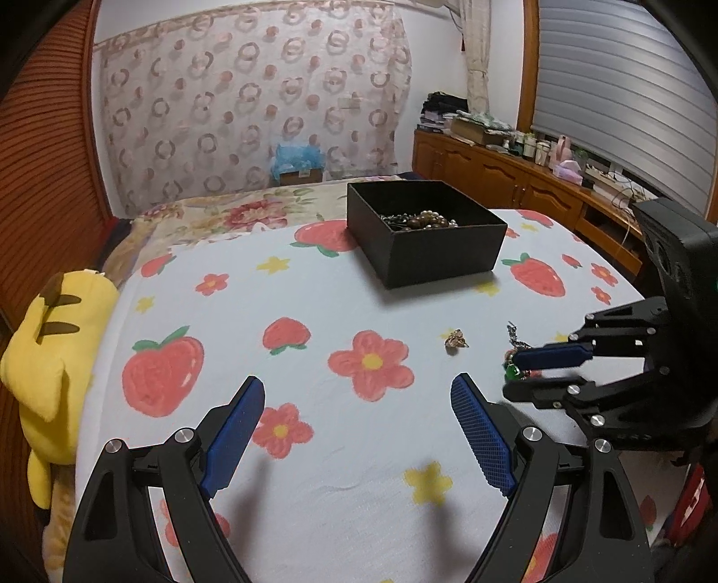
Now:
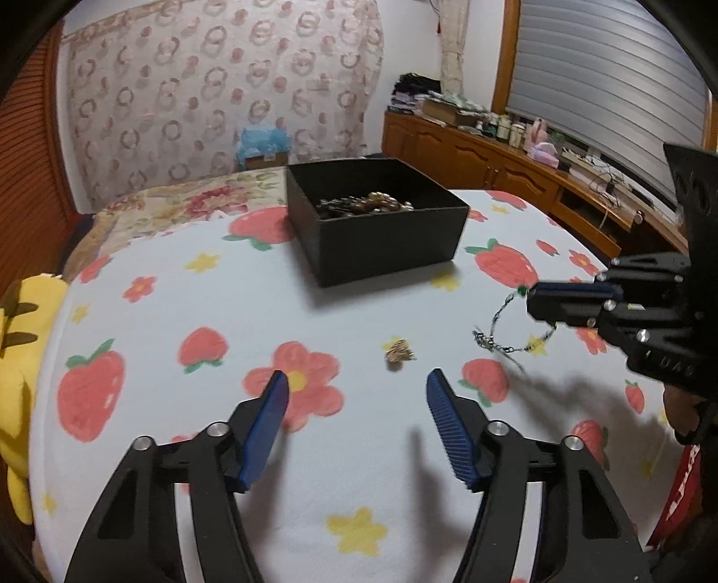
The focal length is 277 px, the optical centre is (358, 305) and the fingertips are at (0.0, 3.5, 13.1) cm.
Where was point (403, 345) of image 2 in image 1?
[459, 334]
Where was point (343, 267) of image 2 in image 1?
[405, 273]
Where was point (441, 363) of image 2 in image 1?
[487, 352]
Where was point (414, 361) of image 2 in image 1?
[467, 349]
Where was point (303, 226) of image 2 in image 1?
[366, 237]
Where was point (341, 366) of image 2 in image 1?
[409, 350]
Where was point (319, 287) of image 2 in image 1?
[385, 289]
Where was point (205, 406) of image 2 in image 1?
[292, 383]
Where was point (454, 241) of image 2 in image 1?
[494, 254]
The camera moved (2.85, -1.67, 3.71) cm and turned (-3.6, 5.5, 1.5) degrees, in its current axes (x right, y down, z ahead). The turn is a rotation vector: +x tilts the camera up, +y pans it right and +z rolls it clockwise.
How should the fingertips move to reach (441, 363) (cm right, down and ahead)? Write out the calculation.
Same point in image 1: (487, 352)
Lens distortion: small
Corrected for the turn = (487, 352) rotated by (3.6, -5.5, -1.5) degrees = (456, 330)
Shift in y = 330 - 363 = -33 px
Pixels from centre = 330 - 305 = 25 px
Depth = (focal length × move down - pixels from centre × move ahead) / shift = (277 × (-1.67) - 25 × 3.71) / (-33) = (-462.59 - 92.75) / (-33) = -555.34 / (-33) = 16.8 cm
Right of the camera ≈ 5.3 cm
Down from the camera ≈ 3.8 cm
Offset = (right, down, depth) - fingertips = (5.3, 3.8, 16.8) - (0.0, 3.5, 13.1) = (5.3, 0.3, 3.7) cm
If I closed now, would that point be between the fingertips? no
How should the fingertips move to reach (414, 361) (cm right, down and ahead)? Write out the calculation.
Same point in image 1: (467, 349)
Lens distortion: small
Corrected for the turn = (467, 349) rotated by (3.6, -5.5, -1.5) degrees = (437, 328)
Shift in y = 328 - 361 = -33 px
Pixels from centre = 328 - 305 = 23 px
Depth = (focal length × move down - pixels from centre × move ahead) / shift = (277 × (-1.67) - 23 × 3.71) / (-33) = (-462.59 - 85.33) / (-33) = -547.92 / (-33) = 16.6 cm
Right of the camera ≈ 3.5 cm
Down from the camera ≈ 3.5 cm
Offset = (right, down, depth) - fingertips = (3.5, 3.5, 16.6) - (0.0, 3.5, 13.1) = (3.5, 0.0, 3.5) cm
If I closed now, would that point be between the fingertips? no
